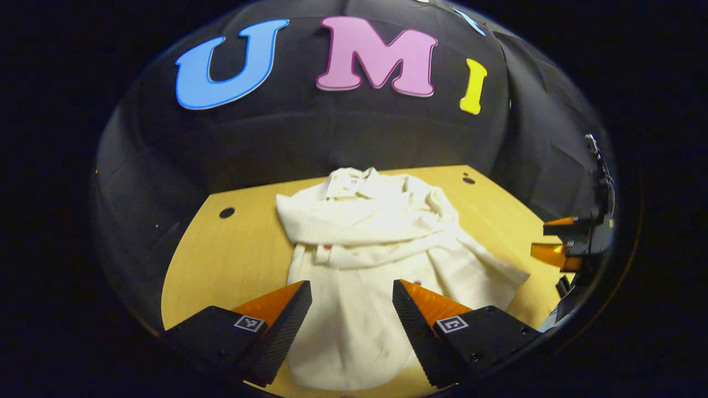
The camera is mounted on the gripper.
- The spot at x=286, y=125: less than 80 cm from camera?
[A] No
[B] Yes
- B
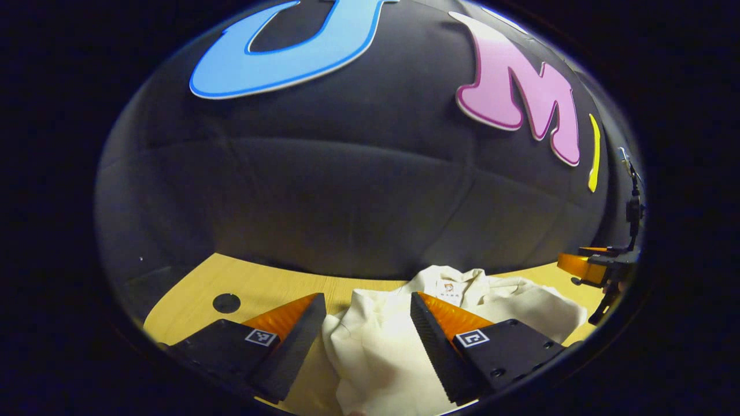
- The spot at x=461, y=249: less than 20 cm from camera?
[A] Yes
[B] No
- B
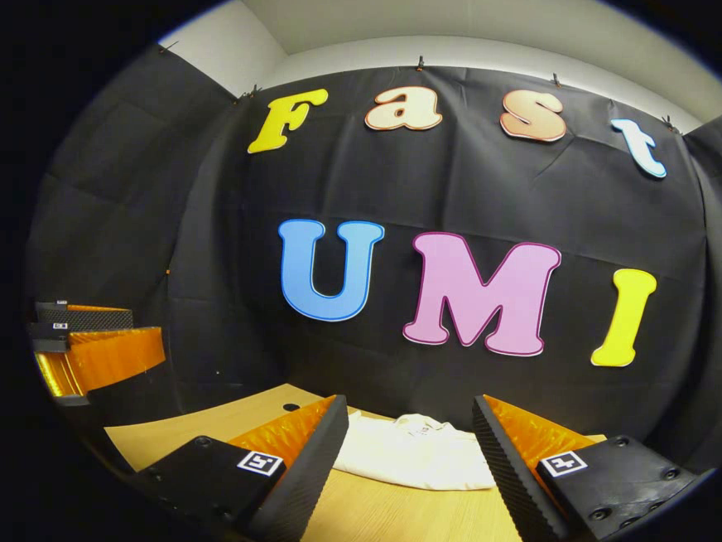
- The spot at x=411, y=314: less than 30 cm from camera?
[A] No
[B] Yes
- A
